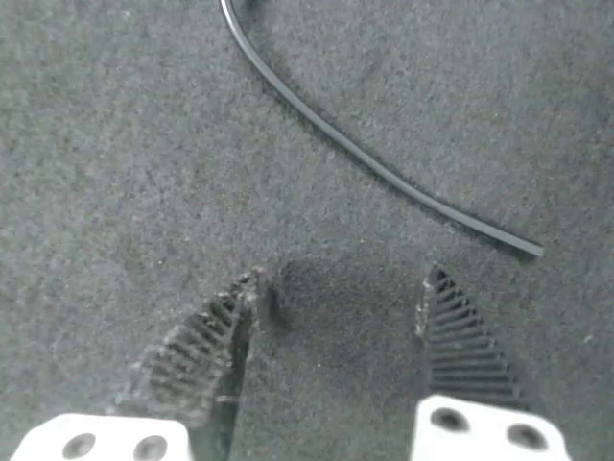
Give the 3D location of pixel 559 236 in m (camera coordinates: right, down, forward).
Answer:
(0.078, 0.004, 0.132)

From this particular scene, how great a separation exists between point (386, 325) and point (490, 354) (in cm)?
4.2

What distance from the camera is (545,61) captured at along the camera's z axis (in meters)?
0.126

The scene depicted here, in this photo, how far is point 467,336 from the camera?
0.328ft

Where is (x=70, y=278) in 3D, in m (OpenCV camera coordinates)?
(-0.069, 0.016, 0.132)

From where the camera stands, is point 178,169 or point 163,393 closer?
point 163,393

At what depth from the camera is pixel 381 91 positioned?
12.7cm

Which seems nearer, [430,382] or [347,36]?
[430,382]

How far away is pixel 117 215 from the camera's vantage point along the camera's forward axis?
5.11 inches

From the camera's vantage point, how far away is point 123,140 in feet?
0.418

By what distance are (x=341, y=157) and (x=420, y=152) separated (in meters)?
0.024

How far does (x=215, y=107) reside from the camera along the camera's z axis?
5.00 inches

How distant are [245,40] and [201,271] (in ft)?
0.220

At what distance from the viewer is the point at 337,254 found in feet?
0.431

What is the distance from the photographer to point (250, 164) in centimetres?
12.9

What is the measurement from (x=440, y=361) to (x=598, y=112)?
0.091 m

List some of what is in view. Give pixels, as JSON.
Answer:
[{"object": "thin black wire", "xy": [365, 158]}]
